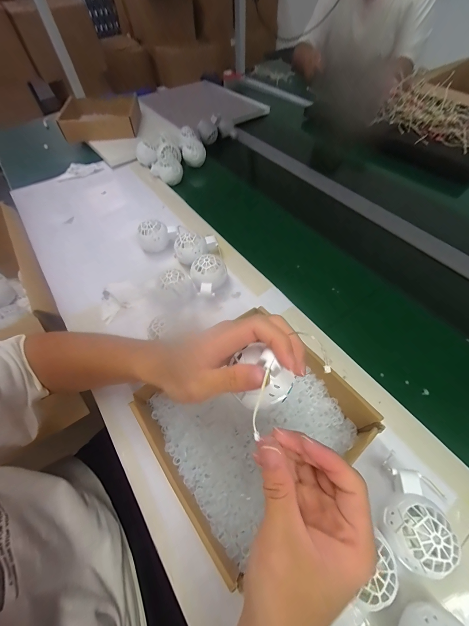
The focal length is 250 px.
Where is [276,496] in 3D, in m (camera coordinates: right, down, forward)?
(0.028, 0.123, 0.165)

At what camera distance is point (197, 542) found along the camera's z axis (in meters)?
0.28

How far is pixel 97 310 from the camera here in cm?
43.0

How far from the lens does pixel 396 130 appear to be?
2.272 ft

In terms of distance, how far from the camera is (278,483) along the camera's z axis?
0.17m

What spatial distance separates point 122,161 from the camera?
678 mm

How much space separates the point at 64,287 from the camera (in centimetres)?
80.3

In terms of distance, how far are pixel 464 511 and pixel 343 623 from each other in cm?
17.4

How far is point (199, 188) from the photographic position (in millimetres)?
742

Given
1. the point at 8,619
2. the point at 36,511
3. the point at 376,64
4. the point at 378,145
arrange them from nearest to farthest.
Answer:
the point at 8,619 → the point at 36,511 → the point at 378,145 → the point at 376,64

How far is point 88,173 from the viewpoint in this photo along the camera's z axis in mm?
672

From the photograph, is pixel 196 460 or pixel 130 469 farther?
pixel 130 469

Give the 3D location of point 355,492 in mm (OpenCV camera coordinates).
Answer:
(77, 114, 157)

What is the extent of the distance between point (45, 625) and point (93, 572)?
0.07m

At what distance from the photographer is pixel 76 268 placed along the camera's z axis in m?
0.78

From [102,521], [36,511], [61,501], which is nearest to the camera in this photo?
[36,511]

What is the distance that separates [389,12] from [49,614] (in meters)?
1.77

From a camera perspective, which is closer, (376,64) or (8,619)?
(8,619)

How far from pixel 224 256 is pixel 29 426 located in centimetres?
38.3

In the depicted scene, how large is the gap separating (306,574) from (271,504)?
3.9cm

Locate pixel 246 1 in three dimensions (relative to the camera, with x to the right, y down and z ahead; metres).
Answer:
(0.040, -1.082, 0.853)

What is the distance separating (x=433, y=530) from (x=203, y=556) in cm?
22.9
